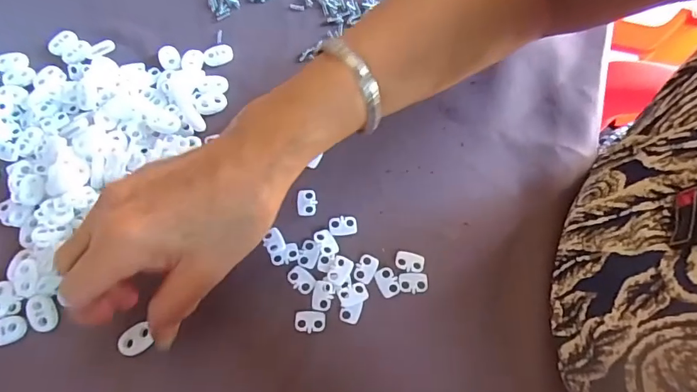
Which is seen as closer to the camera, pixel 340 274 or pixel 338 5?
pixel 340 274

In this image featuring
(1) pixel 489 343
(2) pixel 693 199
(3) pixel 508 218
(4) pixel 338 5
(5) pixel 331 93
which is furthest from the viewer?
(4) pixel 338 5

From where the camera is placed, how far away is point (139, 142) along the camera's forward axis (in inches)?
12.57

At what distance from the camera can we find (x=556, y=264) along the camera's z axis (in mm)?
284

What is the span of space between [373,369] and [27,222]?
9.43 inches

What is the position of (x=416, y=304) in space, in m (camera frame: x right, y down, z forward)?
(0.043, 0.069, 0.291)

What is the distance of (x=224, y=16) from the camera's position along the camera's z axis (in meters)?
0.373

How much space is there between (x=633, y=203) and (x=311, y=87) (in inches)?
6.90

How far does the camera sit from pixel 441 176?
1.074 feet

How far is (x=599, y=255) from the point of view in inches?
9.61

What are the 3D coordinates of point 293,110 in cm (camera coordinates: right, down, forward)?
(-2.9, -4.5, 23.9)

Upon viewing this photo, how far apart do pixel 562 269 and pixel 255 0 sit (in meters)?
0.312

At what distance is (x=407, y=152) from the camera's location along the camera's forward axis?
332 mm

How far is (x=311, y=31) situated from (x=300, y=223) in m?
0.166

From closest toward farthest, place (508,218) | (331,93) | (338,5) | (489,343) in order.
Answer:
(331,93) < (489,343) < (508,218) < (338,5)

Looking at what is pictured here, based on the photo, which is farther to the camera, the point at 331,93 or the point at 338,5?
the point at 338,5

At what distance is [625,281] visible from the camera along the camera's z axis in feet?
0.707

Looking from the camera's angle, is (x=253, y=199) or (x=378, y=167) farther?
(x=378, y=167)

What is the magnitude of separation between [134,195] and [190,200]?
0.028 metres

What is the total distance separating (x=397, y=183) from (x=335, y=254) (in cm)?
6.9

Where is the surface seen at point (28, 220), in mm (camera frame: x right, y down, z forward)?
(-207, 16, 295)

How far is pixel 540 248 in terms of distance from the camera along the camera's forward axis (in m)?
0.298

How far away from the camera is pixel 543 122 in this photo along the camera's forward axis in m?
0.343
